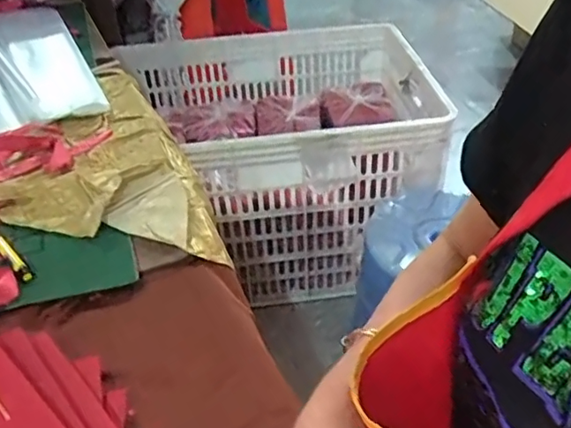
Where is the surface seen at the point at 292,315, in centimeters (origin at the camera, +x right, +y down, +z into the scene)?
(1.5, 21.0, 115.9)

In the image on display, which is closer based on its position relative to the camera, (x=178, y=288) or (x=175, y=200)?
(x=178, y=288)

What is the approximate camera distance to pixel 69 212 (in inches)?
23.07

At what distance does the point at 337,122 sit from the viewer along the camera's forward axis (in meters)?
1.285

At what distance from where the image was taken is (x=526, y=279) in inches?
9.24

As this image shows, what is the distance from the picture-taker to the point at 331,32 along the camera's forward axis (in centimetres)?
142.0

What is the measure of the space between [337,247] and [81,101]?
2.188 ft

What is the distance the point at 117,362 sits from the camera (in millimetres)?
435

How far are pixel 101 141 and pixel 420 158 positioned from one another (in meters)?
0.562

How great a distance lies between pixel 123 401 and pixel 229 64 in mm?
1106

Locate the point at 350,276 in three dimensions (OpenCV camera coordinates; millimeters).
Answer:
(139, 134, 1192)

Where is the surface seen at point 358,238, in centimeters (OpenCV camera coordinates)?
(14.8, 5.0, 112.8)

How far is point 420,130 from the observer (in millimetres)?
985

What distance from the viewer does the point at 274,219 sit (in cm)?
105.8

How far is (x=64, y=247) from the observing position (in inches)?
21.83

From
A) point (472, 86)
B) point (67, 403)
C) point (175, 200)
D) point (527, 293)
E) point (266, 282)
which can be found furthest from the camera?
point (472, 86)

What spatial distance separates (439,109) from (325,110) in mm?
285

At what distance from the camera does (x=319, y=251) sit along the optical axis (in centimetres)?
113.3

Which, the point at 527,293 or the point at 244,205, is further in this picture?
the point at 244,205

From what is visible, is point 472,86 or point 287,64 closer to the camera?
point 287,64

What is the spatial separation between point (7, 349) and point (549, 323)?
1.191 ft

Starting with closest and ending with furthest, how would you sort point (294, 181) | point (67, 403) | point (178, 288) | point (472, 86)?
point (67, 403) → point (178, 288) → point (294, 181) → point (472, 86)

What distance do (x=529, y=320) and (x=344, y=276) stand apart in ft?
3.162
